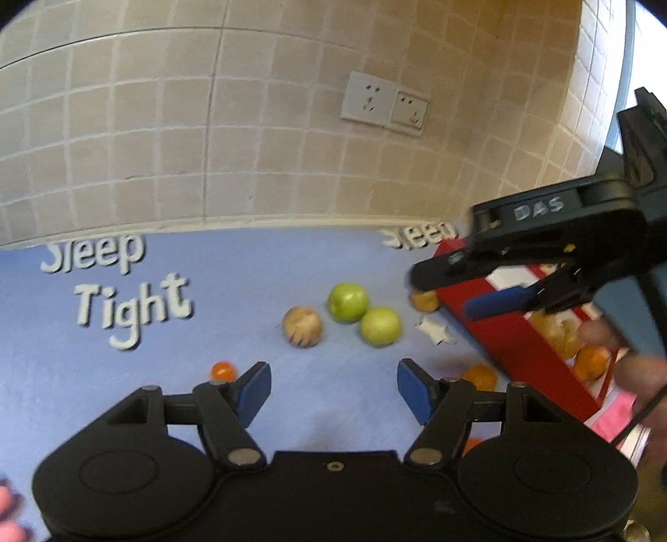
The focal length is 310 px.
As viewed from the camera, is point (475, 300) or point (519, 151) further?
point (519, 151)

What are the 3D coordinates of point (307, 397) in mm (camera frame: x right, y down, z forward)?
(-23, 96, 273)

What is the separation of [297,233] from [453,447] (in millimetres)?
468

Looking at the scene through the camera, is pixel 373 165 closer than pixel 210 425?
No

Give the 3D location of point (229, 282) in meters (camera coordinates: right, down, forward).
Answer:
(-0.131, -0.012, 0.382)

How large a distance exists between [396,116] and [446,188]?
220 millimetres

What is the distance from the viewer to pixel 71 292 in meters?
0.290

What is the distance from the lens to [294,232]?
507 millimetres

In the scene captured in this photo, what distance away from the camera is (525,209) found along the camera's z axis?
105 millimetres

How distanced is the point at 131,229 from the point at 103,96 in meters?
0.213

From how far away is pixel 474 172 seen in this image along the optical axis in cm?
57.4

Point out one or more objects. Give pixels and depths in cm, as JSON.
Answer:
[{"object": "red box", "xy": [517, 346], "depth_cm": 31.0}, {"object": "tiled wall", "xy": [208, 146], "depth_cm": 38.9}, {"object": "blue mat", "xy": [259, 316], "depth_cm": 34.7}]

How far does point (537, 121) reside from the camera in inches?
16.12

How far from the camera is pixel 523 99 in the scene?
0.419m

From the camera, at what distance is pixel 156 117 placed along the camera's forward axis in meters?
0.329

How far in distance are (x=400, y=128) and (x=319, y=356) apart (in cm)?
41.8

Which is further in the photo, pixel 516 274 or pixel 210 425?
pixel 516 274

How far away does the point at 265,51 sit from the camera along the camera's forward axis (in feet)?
1.089
